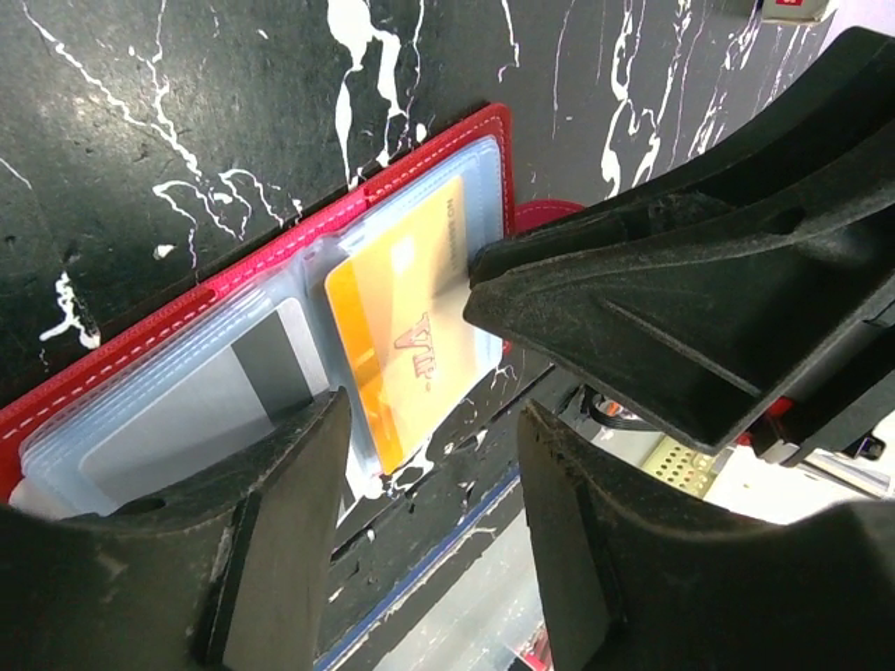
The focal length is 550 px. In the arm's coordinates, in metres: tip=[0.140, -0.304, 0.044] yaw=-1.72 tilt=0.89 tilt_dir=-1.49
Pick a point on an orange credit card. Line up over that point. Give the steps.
Orange credit card: pixel (406, 336)
Spot straight below the gripper: (381, 378)
Gap right in the image: about 0.011 m
Gap up in the image: about 0.009 m
Image right, in the arm's axes = (cos(yaw), sin(yaw)) = (cos(-1.72), sin(-1.72)) = (-0.149, -0.989)
Image up, in the arm's axes = (-sin(yaw), cos(yaw)) = (0.989, -0.149)
Move = gap right * image right + gap up * image up = 0.011 * (-0.149, -0.989) + 0.009 * (0.989, -0.149) = (0.007, -0.012) m
Goal = tip + move = (0.140, -0.304) + (0.007, -0.012) = (0.147, -0.316) m
Length of the move = sqrt(0.007^2 + (-0.012)^2) = 0.014 m
Lined up to begin with (within 0.02 m)? 0.014 < 0.02, so yes
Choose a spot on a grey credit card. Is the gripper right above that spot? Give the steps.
Grey credit card: pixel (196, 413)
Spot straight below the gripper: (381, 378)
Gap right in the image: about -0.051 m
Gap up in the image: about 0.027 m, after correcting for the viewing angle (in raw pixels, the point is below the landing spot)
Image right, in the arm's axes = (cos(yaw), sin(yaw)) = (cos(-1.72), sin(-1.72)) = (-0.149, -0.989)
Image up, in the arm's axes = (-sin(yaw), cos(yaw)) = (0.989, -0.149)
Move = gap right * image right + gap up * image up = -0.051 * (-0.149, -0.989) + 0.027 * (0.989, -0.149) = (0.034, 0.046) m
Goal = tip + move = (0.140, -0.304) + (0.034, 0.046) = (0.174, -0.258) m
Length of the move = sqrt(0.034^2 + 0.046^2) = 0.057 m
Lined up (within 0.02 m)? 0.057 >= 0.02, so no
